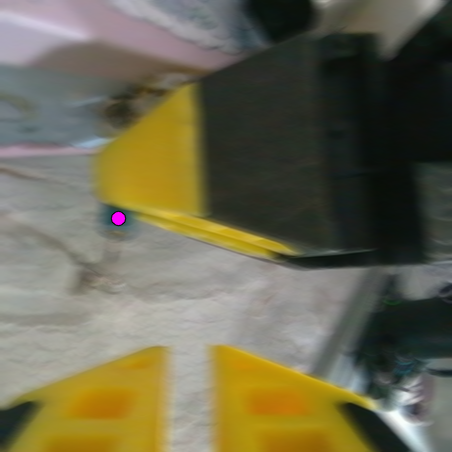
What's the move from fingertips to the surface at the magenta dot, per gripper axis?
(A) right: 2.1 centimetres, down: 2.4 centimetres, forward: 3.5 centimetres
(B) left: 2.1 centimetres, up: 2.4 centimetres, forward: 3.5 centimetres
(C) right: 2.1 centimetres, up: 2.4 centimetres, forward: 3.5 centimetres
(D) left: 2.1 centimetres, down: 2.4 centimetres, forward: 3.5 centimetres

B

